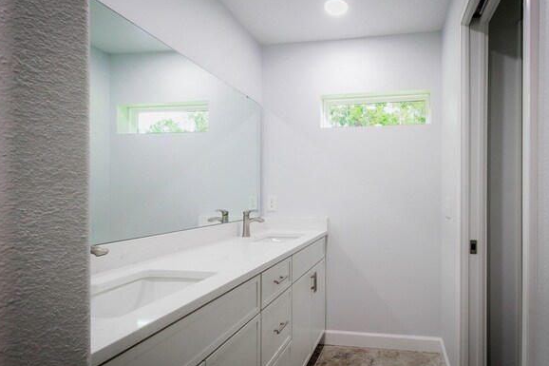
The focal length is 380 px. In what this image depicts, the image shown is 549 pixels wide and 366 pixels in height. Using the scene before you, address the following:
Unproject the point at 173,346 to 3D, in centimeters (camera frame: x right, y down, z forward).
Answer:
(-25, 40, 93)

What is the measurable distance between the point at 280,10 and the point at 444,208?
1.76 meters

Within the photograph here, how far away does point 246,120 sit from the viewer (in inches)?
113

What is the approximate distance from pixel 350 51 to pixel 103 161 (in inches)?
87.2

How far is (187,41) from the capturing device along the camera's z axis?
2087 millimetres

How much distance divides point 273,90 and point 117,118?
1817 millimetres

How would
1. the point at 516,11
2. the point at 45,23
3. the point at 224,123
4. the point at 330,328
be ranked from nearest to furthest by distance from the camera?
the point at 45,23 < the point at 516,11 < the point at 224,123 < the point at 330,328

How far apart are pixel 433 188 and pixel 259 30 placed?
5.80 feet

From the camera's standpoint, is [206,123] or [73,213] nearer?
[73,213]

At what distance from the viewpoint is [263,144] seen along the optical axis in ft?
10.4

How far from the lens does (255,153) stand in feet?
10.0

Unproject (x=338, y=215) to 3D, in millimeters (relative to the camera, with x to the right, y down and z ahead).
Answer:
(506, 254, 2999)

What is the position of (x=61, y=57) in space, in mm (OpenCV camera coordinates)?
(-253, -149, 455)

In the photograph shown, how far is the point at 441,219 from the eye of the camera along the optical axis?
279 cm

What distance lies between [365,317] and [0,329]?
2.88m

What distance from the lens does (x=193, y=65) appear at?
212 cm

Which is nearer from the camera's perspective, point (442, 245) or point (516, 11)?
point (516, 11)

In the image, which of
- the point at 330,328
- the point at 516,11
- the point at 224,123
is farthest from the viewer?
the point at 330,328

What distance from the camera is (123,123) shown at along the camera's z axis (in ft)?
5.17

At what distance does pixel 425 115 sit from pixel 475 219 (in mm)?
1295

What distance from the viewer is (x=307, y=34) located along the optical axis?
2947mm

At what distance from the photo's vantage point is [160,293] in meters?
1.42

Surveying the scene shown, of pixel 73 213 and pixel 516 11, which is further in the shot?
pixel 516 11
